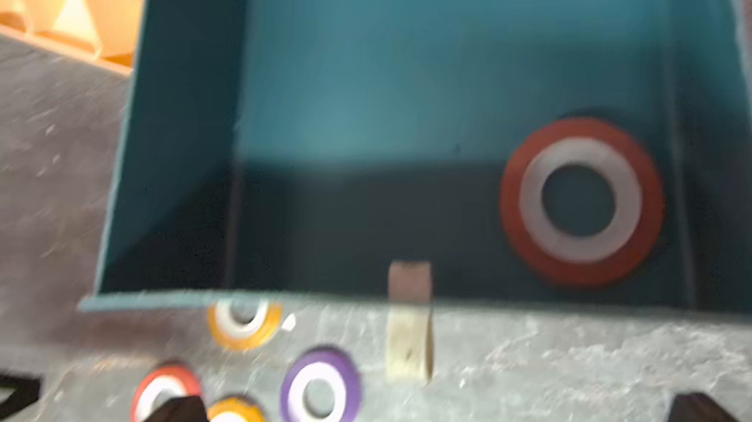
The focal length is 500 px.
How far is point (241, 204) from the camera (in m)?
0.208
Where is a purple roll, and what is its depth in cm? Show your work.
Position in the image: (321, 366)
Endpoints: (281, 397), (361, 397)
Apparent span = 361 - 281 = 80 px
Physical span: about 5.4 cm
Depth = focal length * physical span / apparent span = 500 * 5.4 / 80 = 33.8 cm
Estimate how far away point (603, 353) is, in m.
0.301
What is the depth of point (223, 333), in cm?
35.4
